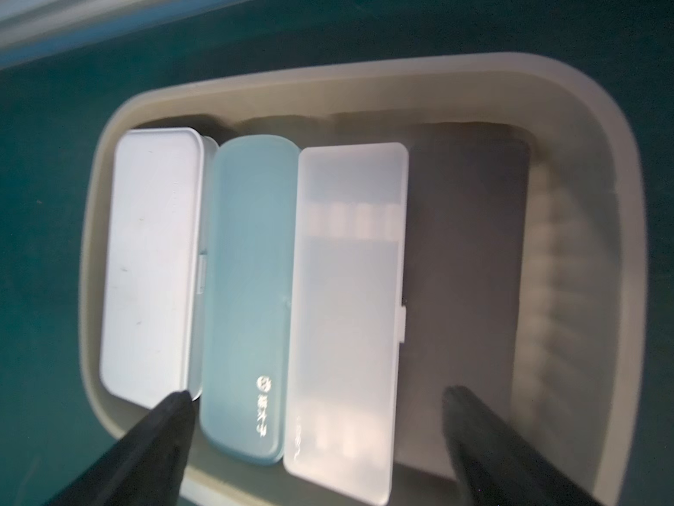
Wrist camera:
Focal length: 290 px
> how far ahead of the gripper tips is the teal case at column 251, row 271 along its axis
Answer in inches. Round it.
4 inches or so.
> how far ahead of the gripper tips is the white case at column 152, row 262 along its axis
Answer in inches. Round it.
5 inches or so.
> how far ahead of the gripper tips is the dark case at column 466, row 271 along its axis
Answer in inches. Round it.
3 inches or so.
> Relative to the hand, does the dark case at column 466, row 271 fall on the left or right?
Should be right.
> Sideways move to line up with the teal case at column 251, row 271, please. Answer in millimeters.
From here, 46 millimeters to the left.
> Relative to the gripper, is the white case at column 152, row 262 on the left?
Yes.
